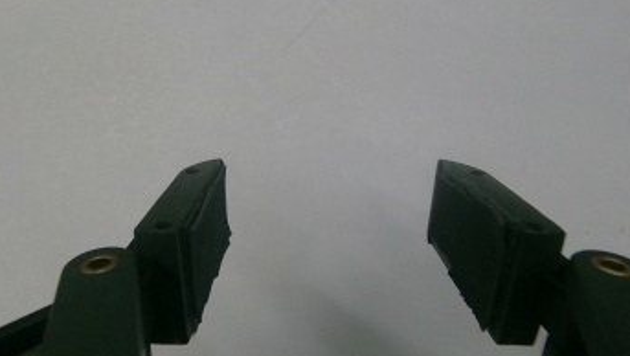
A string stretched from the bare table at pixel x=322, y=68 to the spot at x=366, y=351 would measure 143 millimetres.
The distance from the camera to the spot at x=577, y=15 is 226 millimetres.
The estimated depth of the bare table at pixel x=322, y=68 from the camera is 213 millimetres.
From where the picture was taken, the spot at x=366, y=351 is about 127 millimetres away.
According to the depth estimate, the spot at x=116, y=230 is 160 millimetres from the camera.
